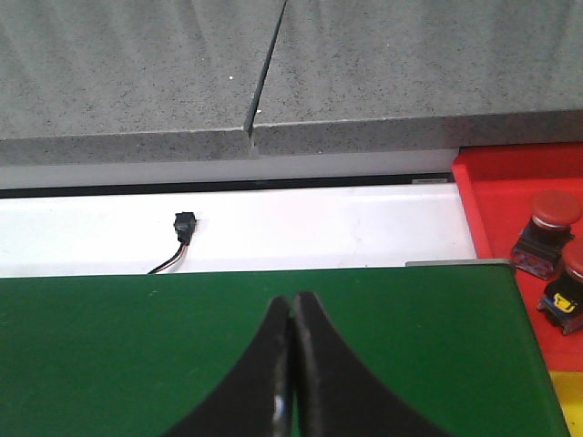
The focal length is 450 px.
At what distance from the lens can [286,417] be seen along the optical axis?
65mm

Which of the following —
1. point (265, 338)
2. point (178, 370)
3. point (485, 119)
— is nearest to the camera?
point (265, 338)

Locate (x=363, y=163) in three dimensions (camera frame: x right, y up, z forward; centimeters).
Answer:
(8.4, 5.0, 50.6)

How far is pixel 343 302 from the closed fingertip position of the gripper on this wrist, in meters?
0.218

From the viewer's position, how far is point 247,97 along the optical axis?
19.87 inches

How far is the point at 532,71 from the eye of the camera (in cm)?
47.4

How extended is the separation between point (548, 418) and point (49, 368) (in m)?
0.325

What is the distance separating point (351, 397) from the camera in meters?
0.069

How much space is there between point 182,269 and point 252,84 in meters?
0.227

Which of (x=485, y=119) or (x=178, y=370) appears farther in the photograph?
(x=485, y=119)

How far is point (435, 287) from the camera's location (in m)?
0.328

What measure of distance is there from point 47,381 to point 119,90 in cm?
36.1

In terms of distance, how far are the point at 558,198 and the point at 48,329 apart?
1.350 feet

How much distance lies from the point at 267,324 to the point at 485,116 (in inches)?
15.93

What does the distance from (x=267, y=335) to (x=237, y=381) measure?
1.6cm

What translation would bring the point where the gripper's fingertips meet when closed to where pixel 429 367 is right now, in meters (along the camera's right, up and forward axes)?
(0.086, -0.069, 0.171)

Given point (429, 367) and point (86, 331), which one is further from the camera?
point (86, 331)

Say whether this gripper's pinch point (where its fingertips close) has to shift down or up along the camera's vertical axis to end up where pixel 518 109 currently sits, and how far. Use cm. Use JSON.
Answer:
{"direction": "up", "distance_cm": 12.5}

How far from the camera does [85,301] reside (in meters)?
0.359

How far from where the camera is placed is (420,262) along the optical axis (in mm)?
344

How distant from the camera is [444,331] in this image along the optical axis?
0.303 meters

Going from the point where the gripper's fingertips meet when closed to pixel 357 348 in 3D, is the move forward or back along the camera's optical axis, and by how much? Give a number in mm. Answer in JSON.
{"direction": "forward", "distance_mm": 186}

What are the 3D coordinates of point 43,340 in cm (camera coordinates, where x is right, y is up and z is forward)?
(-18.3, -9.9, 33.8)

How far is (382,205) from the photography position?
0.491 meters

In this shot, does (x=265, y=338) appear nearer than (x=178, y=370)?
Yes

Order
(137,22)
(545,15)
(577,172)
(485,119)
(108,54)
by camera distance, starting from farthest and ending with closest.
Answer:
(137,22) > (108,54) > (545,15) > (577,172) > (485,119)

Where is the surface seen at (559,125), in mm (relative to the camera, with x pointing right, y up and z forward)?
(258, 79, 432)
